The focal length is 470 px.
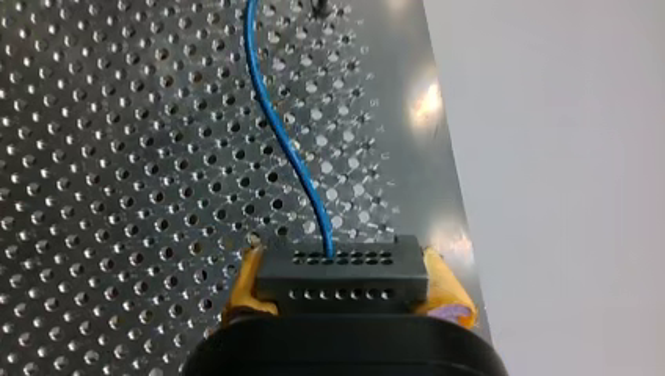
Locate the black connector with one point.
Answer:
[341,265]

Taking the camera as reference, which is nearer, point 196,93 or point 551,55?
point 196,93

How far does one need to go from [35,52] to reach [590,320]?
1.445 ft

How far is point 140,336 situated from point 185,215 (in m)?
0.087

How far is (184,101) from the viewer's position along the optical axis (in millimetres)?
333

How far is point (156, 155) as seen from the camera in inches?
12.97

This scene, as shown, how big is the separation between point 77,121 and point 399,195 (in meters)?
0.230

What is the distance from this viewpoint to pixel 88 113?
0.329 metres

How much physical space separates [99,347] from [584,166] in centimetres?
36.6

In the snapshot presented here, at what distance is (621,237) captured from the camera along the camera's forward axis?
351 mm

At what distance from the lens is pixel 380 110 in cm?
34.1

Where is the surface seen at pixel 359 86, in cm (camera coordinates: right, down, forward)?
(1.8, -8.3, 34.1)

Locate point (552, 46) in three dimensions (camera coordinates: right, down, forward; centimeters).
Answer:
(16.4, -11.7, 35.7)

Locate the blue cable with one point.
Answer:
(276, 126)

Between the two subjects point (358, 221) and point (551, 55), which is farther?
point (551, 55)

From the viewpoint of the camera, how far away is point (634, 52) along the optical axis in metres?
0.361

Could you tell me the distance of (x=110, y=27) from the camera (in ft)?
1.095

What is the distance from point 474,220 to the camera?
345mm
